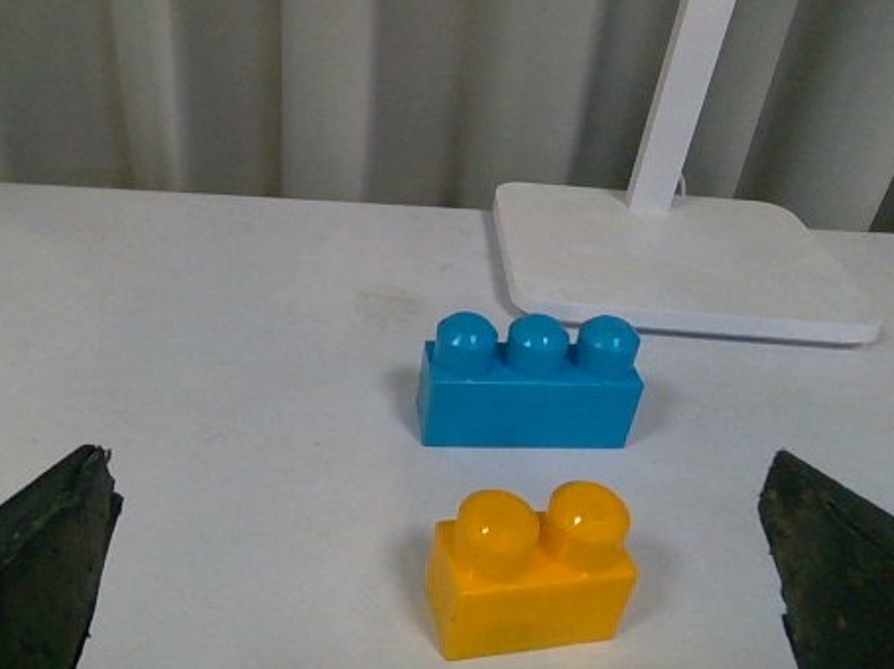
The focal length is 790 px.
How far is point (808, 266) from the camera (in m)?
0.509
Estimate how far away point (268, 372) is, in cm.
41.1
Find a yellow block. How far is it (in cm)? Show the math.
Position in the image: (520, 579)
Opposite edges: (428, 580), (627, 554)
Apparent span = sqrt((627 - 428)^2 + (580 - 554)^2) = 201 px
Physical span: about 6.9 cm
Depth = focal length * physical span / apparent span = 790 * 6.9 / 201 = 27.1 cm
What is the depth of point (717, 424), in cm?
39.4
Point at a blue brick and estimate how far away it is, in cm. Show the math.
Position in the image: (534, 388)
Opposite edges: (420, 379), (643, 382)
Apparent span = sqrt((643 - 420)^2 + (382 - 379)^2) = 223 px
Physical span: about 10.0 cm
Depth = focal length * physical span / apparent span = 790 * 10.0 / 223 = 35.4 cm
